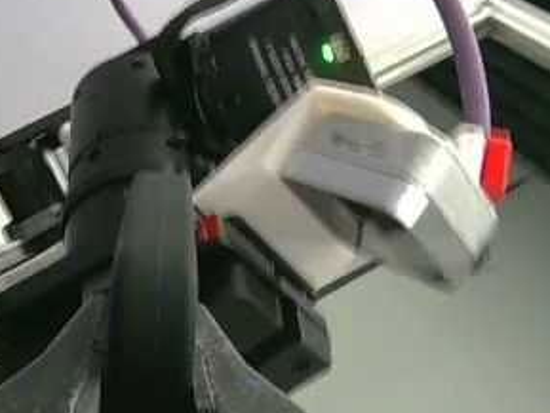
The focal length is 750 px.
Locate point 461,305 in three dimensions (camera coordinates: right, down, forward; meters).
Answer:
(0.750, 0.408, 3.205)

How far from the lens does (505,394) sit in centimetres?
294.1

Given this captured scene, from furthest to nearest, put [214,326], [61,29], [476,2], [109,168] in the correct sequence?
[476,2] > [61,29] > [109,168] > [214,326]

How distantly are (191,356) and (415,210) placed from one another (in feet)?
0.32

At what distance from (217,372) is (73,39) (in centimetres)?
68.8

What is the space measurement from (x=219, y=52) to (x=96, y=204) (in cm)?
7.0

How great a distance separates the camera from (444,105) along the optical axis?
12.129 feet

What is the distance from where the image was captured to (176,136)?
270 millimetres

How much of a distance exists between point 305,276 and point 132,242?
128 millimetres

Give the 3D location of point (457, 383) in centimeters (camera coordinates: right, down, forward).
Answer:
(68.7, 68.0, 298.3)

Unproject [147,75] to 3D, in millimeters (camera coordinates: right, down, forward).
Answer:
(-50, -51, 289)

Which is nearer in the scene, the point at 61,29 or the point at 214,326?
the point at 214,326

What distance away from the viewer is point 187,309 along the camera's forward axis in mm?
105

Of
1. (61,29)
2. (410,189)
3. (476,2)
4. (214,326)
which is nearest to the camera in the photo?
(214,326)

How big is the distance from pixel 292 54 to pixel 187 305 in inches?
6.63

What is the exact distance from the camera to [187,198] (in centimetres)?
12.6

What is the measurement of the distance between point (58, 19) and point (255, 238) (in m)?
0.56

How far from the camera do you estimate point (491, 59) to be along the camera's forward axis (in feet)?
10.93

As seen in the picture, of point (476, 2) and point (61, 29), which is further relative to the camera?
point (476, 2)

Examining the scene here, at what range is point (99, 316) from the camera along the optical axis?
0.12 meters

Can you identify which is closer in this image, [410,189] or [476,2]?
[410,189]

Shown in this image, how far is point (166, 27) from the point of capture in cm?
30.8

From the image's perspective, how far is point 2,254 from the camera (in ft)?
1.77
